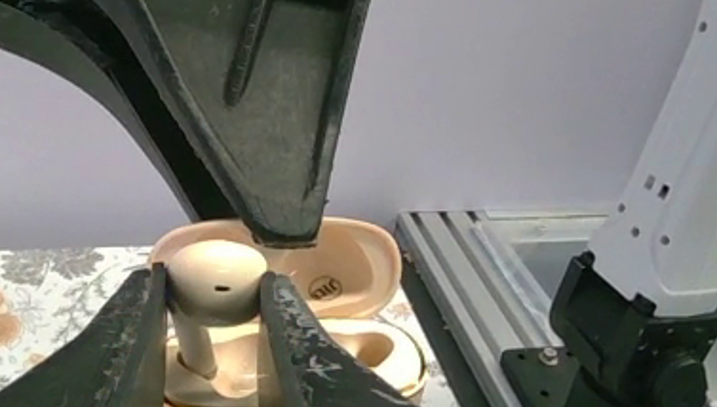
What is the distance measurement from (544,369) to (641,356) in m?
0.156

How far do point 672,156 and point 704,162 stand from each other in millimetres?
20

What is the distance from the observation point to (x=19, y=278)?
67.1 centimetres

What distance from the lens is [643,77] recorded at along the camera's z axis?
0.841 m

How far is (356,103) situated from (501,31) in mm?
145

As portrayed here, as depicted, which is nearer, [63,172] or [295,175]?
[295,175]

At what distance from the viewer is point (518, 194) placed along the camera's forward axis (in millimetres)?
876

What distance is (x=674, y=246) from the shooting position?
0.479 m

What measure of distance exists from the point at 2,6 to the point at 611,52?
697 millimetres

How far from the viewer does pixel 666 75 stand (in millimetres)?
847

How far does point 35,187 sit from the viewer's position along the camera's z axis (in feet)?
2.368

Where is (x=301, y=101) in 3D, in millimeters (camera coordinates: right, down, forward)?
(-13, -22, 178)

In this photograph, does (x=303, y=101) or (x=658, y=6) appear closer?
(x=303, y=101)

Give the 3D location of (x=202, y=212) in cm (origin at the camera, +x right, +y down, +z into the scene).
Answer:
(-3.6, 0.2, 18.5)

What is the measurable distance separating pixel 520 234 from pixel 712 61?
1.321ft

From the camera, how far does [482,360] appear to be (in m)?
0.669

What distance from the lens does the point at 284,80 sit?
180mm

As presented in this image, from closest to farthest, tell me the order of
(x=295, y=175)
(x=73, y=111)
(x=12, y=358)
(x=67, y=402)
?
(x=67, y=402) → (x=295, y=175) → (x=12, y=358) → (x=73, y=111)

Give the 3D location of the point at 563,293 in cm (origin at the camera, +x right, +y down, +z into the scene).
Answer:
(12.8, 5.7, 55.2)

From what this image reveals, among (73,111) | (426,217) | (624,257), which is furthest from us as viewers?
(426,217)

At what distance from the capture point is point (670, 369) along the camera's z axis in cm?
50.7

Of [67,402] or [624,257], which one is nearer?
[67,402]

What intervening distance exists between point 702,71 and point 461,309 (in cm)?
32.5
